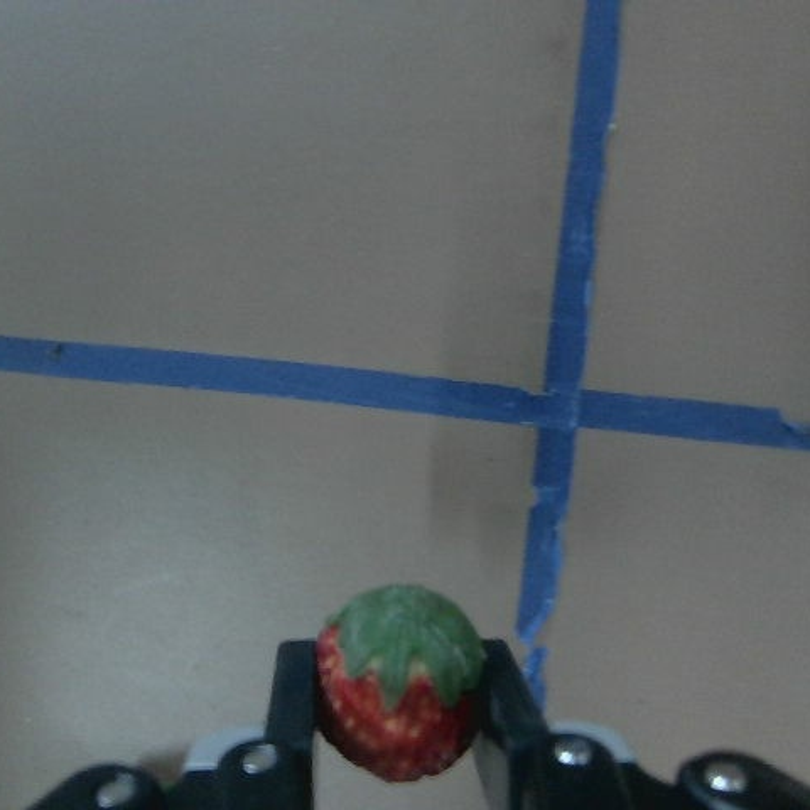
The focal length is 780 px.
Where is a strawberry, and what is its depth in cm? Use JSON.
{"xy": [400, 657], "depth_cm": 13.1}
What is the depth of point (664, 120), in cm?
19.7
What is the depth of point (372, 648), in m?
0.133
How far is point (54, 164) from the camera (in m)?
0.217
